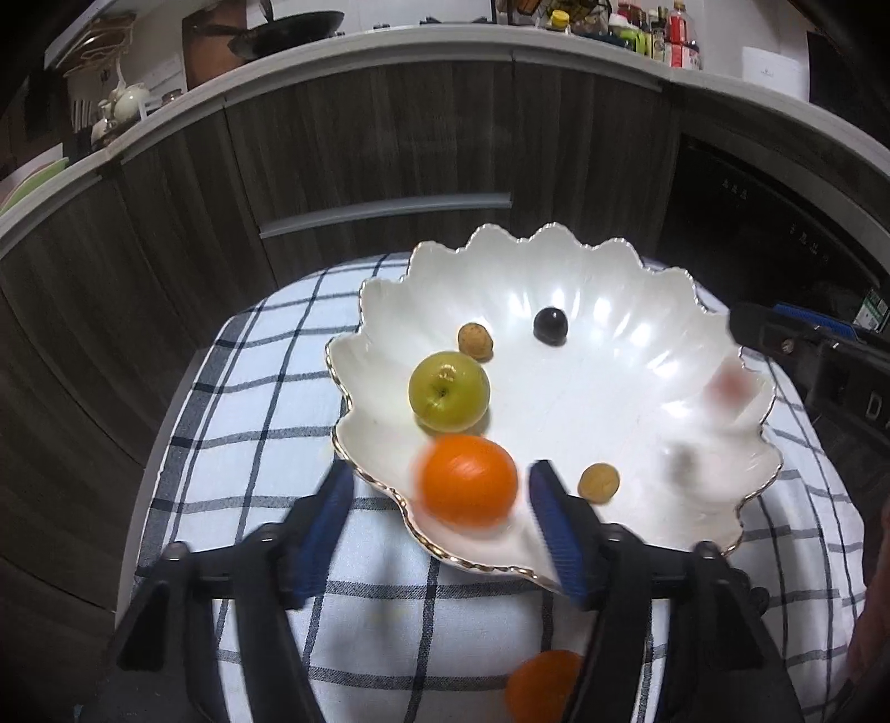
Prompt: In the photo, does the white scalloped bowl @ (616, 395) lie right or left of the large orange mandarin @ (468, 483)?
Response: right

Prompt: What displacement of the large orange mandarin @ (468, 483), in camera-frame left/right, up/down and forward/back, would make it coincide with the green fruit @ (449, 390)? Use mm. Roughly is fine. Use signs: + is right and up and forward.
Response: -6, 37, 50

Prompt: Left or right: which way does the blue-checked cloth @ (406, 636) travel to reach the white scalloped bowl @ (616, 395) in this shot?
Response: right

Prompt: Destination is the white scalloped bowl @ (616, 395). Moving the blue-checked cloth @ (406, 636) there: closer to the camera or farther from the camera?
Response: farther

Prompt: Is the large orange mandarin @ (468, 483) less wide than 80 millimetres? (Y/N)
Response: Y

